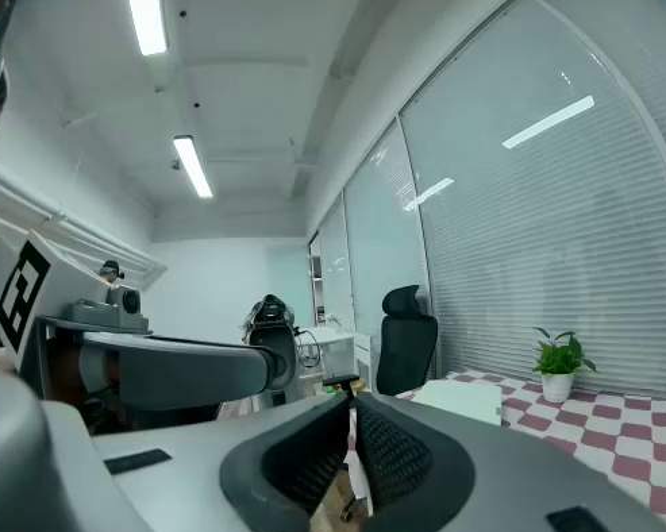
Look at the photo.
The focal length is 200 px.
Is point (388, 390) out past 89 inches from the camera?
a. Yes b. No

b. No

Is point (428, 208) out past 60 inches from the camera?
a. No b. Yes

a. No

Is point (395, 384) out past 90 inches from the camera?
a. No b. Yes

a. No

Is point (408, 205) out past 30 inches from the camera?
a. No b. Yes

b. Yes

